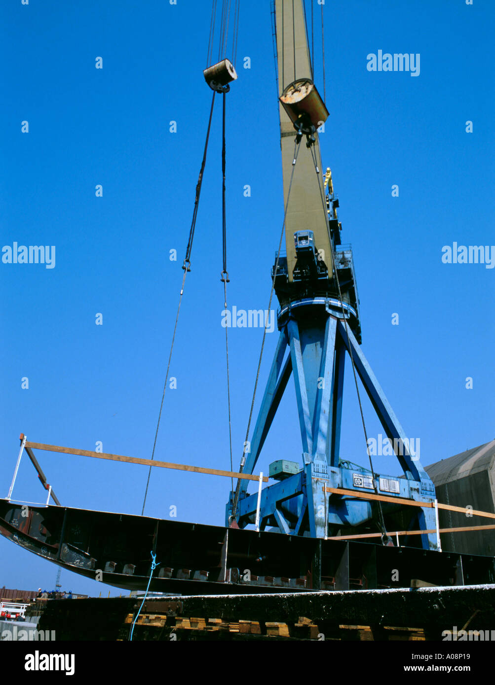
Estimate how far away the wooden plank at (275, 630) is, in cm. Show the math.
Endpoints: (265, 628), (288, 630)
Actual size ≈ 20.3 cm
Apparent size = √((288 - 265)² + (630 - 628)²) = 23 px
Focal length ≈ 510 px
Distance = focal length · actual size / apparent size = 510 · 20.3 / 23 = 450.1 cm
